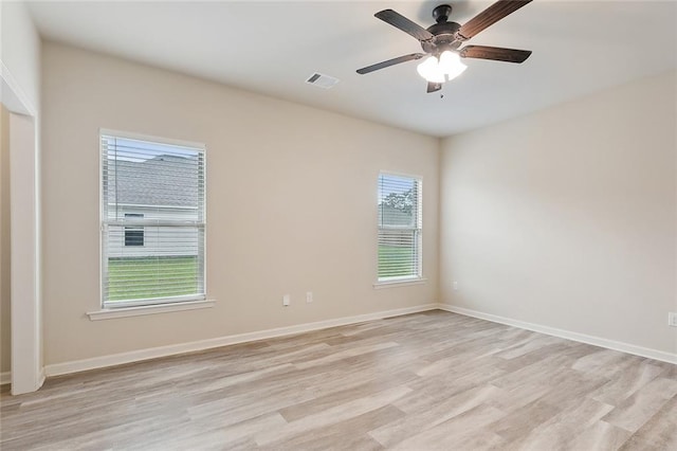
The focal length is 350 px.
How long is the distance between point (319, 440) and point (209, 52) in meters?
3.15

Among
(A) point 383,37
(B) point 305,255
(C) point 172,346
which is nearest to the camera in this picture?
(A) point 383,37

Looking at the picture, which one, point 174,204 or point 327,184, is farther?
point 327,184

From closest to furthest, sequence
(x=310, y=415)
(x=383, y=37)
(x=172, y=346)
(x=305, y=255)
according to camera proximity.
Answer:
(x=310, y=415)
(x=383, y=37)
(x=172, y=346)
(x=305, y=255)

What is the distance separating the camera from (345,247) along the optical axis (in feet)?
15.3

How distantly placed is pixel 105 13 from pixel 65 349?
273cm

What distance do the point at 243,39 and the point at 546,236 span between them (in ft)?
13.3

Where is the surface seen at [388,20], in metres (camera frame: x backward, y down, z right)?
(-2.11, -1.24, 0.31)

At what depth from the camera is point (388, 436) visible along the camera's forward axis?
82.9 inches

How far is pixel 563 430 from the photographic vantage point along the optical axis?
219 cm

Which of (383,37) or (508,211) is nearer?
(383,37)

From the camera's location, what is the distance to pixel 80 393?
2.63 metres

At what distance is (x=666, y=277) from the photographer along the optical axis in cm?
342

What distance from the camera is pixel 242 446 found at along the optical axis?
78.8 inches

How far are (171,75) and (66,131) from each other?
108 centimetres

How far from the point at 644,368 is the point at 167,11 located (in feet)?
16.4

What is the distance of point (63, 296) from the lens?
2979 millimetres

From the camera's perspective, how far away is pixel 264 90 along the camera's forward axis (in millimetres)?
3875

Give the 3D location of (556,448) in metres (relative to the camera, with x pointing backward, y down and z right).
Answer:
(-2.01, 1.29, 1.26)

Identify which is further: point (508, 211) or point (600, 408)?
point (508, 211)

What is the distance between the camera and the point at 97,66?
3113 millimetres

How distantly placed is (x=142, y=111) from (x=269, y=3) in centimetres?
171

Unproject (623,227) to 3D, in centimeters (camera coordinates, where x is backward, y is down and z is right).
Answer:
(-370, 2, 304)
